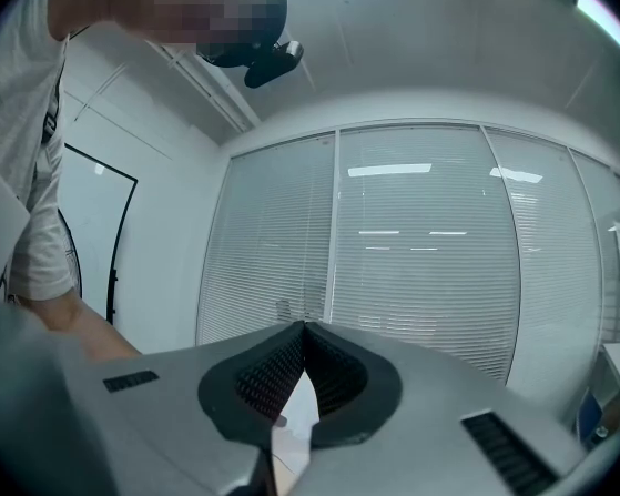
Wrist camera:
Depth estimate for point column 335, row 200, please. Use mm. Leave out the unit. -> 1052
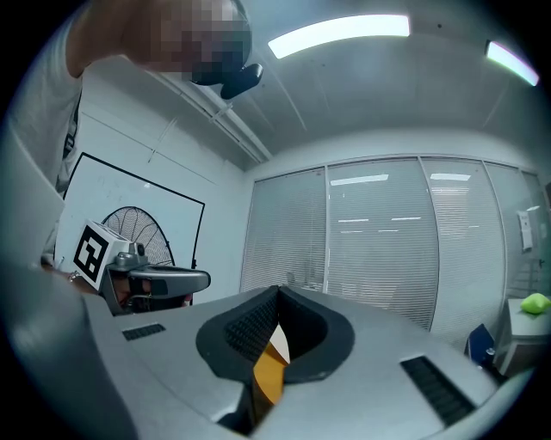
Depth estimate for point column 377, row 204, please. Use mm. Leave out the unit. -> 1138
